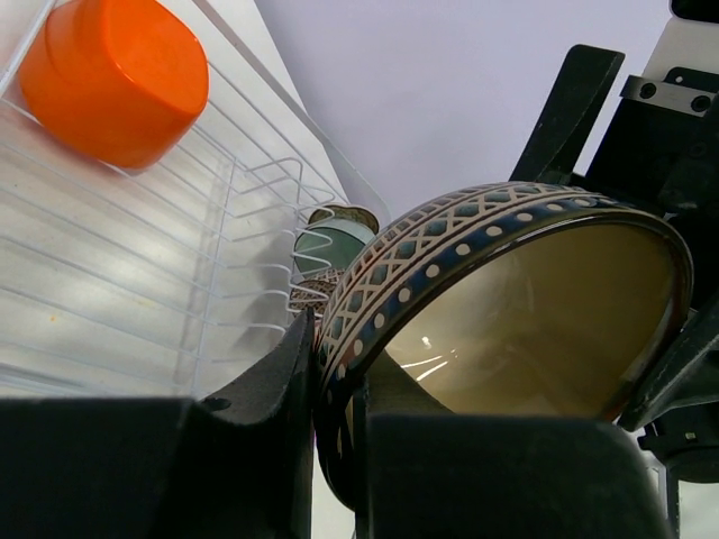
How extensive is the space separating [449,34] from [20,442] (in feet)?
2.303

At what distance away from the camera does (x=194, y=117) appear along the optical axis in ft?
1.074

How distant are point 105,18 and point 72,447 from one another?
325 mm

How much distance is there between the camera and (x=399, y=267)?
4.09 inches

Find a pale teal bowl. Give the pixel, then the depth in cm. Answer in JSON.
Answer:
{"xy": [331, 241], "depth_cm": 47.4}

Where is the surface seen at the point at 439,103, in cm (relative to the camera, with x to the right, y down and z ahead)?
(12.5, -25.7, 66.8)

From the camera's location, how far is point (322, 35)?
668 mm

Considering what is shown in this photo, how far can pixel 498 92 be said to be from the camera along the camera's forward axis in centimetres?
63.8

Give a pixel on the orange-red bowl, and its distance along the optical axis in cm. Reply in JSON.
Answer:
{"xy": [118, 73], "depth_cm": 27.5}

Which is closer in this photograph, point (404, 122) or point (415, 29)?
point (415, 29)

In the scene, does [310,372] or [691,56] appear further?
[691,56]

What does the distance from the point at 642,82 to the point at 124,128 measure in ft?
1.021

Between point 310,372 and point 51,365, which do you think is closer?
point 310,372

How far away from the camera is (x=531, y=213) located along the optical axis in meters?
0.097

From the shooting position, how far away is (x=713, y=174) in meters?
0.169

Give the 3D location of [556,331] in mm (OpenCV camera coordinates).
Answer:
(73, 22, 162)

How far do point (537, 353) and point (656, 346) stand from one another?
0.126ft

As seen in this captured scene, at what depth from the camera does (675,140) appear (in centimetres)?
18.4

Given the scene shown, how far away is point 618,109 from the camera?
19.7cm
